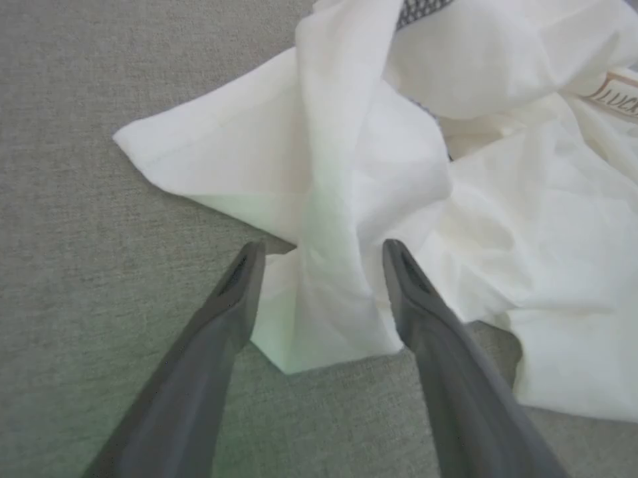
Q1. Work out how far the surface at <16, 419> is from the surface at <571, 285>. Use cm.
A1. About 19.9cm.

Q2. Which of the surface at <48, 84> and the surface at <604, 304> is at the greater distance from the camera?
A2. The surface at <604, 304> sits farther back.

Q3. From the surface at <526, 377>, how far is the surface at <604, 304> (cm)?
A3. Looks like 5.4cm.

